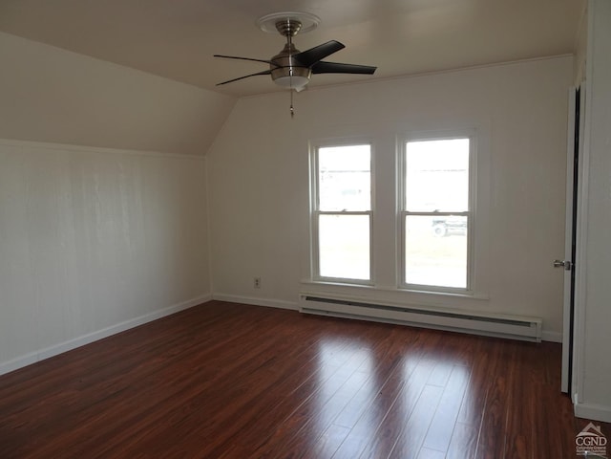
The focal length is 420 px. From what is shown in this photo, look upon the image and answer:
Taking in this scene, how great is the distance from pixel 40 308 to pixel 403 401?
3172 mm

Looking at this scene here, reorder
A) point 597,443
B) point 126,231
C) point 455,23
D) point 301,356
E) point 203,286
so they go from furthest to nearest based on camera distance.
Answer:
point 203,286 → point 126,231 → point 301,356 → point 455,23 → point 597,443

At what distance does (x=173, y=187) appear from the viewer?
16.8ft

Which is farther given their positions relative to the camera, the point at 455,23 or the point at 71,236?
the point at 71,236

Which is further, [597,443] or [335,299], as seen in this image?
[335,299]

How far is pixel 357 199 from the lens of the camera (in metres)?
4.73

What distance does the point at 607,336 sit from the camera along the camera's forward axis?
2547 millimetres

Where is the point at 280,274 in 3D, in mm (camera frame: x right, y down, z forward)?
(-309, 555, 5195)

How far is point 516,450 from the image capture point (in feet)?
7.66

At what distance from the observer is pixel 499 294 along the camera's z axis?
4.05 metres

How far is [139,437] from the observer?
2.56 meters

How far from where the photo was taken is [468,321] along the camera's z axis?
412 centimetres

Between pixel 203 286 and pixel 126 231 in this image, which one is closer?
pixel 126 231

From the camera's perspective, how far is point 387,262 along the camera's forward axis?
14.9 feet

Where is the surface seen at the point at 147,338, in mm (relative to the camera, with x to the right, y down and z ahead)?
(-1588, 1089, 4270)

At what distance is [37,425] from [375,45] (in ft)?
11.7

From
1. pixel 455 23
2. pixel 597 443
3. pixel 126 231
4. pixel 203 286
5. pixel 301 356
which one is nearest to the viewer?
pixel 597 443

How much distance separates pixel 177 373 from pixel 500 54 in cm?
378

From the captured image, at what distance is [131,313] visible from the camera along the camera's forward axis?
15.2ft

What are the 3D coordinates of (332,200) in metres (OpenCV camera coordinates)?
(0.31, -0.33, 4.89)

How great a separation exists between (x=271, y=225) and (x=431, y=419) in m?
3.04

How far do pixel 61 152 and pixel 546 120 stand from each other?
438 centimetres

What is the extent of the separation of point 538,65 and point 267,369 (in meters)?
3.51
